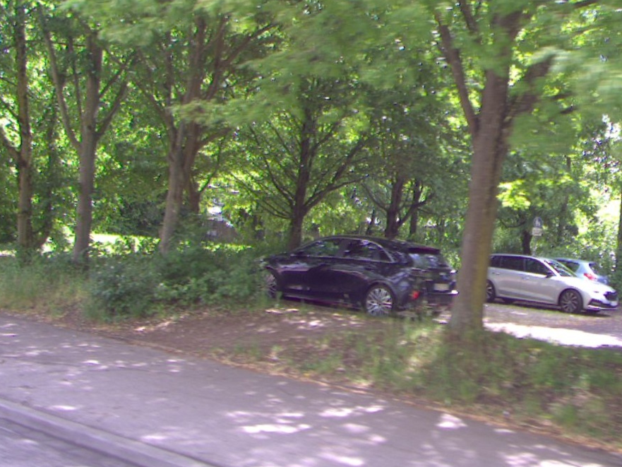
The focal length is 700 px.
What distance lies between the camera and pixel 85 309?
11.4m

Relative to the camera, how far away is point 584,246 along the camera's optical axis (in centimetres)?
2969

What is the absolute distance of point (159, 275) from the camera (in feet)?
38.3

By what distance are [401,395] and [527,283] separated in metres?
12.2

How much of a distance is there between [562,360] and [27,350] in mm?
6397

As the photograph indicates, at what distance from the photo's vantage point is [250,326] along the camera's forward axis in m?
10.5

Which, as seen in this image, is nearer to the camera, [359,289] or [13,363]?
[13,363]

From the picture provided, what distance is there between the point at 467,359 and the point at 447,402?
97 cm

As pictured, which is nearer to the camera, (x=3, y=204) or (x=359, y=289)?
(x=359, y=289)

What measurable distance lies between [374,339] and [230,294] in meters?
2.83

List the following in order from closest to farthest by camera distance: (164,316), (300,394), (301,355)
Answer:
(300,394), (301,355), (164,316)

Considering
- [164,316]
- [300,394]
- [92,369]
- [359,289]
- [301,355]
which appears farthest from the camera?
[359,289]

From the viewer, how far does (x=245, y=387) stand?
7.64 meters

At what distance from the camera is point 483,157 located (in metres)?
8.69

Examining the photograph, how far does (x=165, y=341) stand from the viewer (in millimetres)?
10092

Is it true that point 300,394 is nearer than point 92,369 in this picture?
Yes

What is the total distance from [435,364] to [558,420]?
68.5 inches

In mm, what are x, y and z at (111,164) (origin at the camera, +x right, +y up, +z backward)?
(-4774, 1594, -18909)

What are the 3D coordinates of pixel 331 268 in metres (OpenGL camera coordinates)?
(0.40, -0.60, -12.82)

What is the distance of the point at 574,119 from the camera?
13.3 feet

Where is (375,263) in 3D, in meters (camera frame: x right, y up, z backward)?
(1.15, -0.51, -12.21)

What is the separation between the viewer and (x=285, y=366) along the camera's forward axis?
338 inches

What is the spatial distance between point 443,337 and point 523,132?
3483mm
